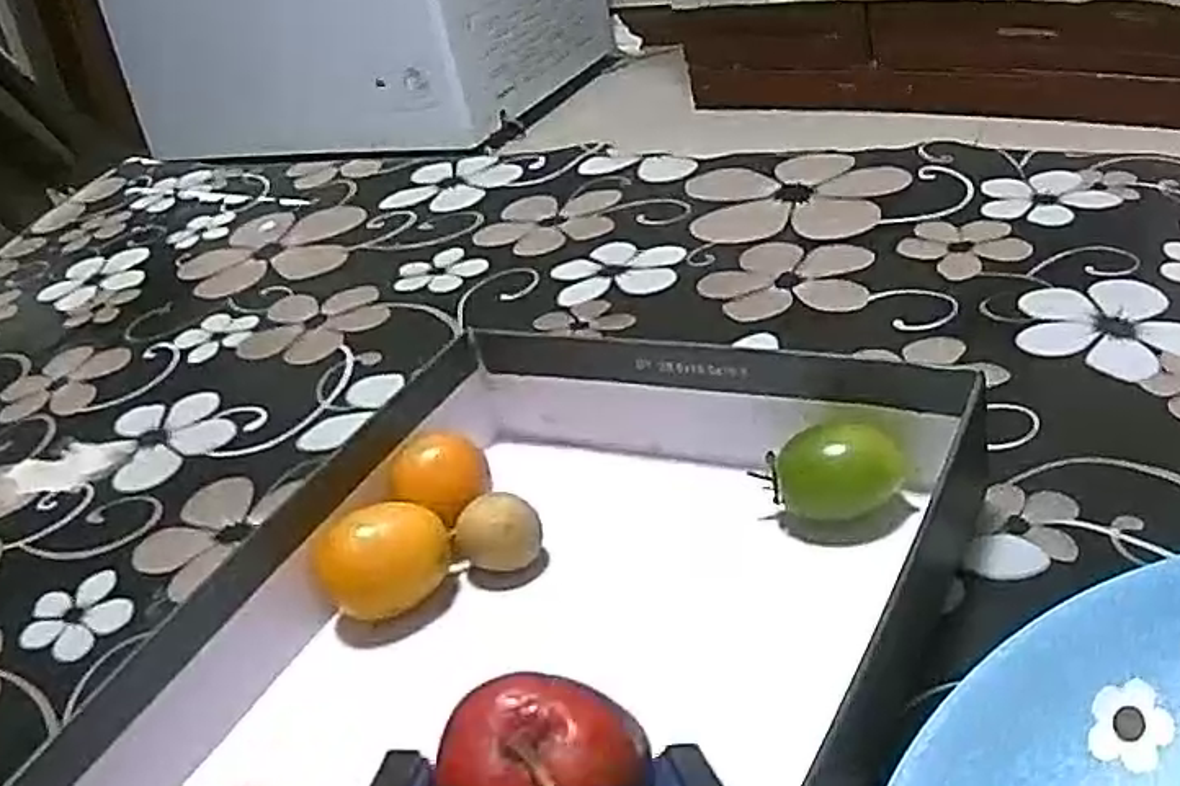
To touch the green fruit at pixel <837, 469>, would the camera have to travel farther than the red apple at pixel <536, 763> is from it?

yes

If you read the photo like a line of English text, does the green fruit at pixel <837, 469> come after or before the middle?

after

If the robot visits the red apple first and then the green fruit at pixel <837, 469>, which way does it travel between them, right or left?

right

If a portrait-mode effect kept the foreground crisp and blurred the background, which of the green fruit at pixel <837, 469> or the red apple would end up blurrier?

the green fruit

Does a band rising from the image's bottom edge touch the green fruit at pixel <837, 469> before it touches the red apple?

no

